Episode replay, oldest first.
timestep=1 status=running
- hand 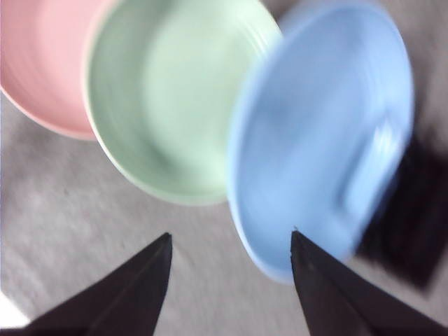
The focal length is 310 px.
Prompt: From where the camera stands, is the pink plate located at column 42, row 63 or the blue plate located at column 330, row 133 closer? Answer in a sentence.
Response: Of the pink plate located at column 42, row 63 and the blue plate located at column 330, row 133, the one in front from the camera's view is the blue plate.

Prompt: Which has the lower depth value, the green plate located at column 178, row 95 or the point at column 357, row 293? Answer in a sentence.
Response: Of the green plate located at column 178, row 95 and the point at column 357, row 293, the shallower in depth is the point at column 357, row 293.

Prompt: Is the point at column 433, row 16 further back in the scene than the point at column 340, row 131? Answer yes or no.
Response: yes

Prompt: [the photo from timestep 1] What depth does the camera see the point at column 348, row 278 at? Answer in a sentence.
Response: Relative to the camera, the point at column 348, row 278 sits at a depth of 85 mm.

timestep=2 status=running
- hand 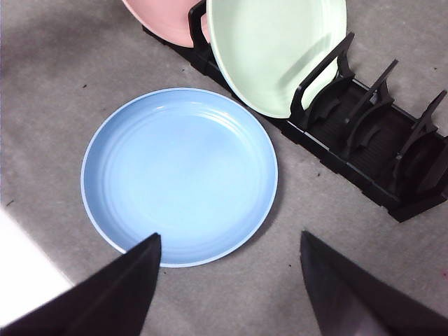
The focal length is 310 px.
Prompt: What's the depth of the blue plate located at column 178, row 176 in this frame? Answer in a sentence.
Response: By my estimate, the blue plate located at column 178, row 176 is 344 mm from the camera.

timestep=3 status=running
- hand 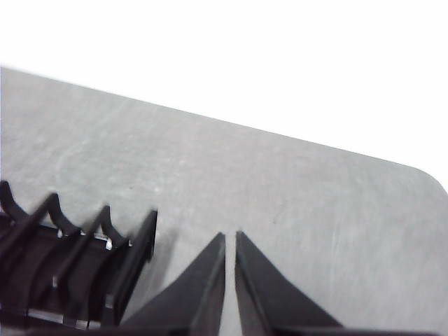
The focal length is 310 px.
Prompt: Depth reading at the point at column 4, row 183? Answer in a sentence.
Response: Along the camera's viewing axis, the point at column 4, row 183 is 339 mm out.

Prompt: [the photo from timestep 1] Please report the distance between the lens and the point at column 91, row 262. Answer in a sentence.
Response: The depth at the point at column 91, row 262 is 376 mm.

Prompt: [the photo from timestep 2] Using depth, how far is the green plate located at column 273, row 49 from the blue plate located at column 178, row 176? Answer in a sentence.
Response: The actual distance between the green plate located at column 273, row 49 and the blue plate located at column 178, row 176 is close to 178 mm.

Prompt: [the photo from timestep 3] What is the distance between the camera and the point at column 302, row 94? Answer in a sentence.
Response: The point at column 302, row 94 lies at roughly 663 mm from the camera.

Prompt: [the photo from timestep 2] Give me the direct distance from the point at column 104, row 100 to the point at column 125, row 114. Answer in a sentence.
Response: A string stretched from the point at column 104, row 100 to the point at column 125, row 114 would measure 52 mm.

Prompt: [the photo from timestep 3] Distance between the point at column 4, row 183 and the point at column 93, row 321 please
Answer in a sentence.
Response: The direct distance between the point at column 4, row 183 and the point at column 93, row 321 works out to 176 mm.

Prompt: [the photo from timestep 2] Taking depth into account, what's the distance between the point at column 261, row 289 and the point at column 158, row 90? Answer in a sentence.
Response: Measured in 3D, the distance from the point at column 261, row 289 to the point at column 158, row 90 is 240 mm.

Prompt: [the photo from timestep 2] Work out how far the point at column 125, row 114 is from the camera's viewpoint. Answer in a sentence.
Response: The estimated depth of the point at column 125, row 114 from the camera is 354 mm.

